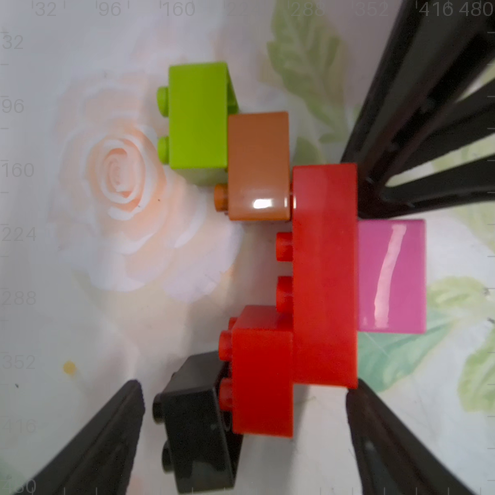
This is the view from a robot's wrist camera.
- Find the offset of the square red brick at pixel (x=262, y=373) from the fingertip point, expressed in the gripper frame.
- 0.5 cm to the right, 1.0 cm up and 0.1 cm forward
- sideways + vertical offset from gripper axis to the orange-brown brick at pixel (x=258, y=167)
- 0.4 cm to the right and 6.6 cm up
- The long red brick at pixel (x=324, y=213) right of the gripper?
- yes
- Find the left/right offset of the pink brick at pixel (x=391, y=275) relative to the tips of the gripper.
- 4.8 cm to the right
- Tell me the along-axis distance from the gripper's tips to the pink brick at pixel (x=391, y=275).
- approx. 1.6 cm
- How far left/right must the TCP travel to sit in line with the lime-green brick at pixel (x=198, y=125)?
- 1.7 cm to the left
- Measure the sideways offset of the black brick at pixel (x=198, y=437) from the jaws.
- 1.7 cm to the left
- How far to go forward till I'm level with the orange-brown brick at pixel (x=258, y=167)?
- approx. 3.1 cm
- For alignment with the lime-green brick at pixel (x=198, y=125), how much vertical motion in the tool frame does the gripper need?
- 7.8 cm up
